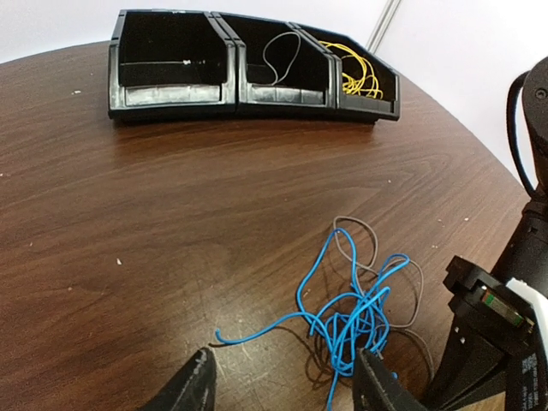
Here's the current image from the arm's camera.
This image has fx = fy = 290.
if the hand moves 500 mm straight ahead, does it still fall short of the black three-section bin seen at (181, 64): No.
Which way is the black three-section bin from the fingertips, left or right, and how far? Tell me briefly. 143 mm left or so.
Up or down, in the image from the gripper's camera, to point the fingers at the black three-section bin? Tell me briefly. Up, in its own frame.
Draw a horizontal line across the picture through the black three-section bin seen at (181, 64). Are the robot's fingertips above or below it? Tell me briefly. In the picture, the robot's fingertips are below the black three-section bin seen at (181, 64).
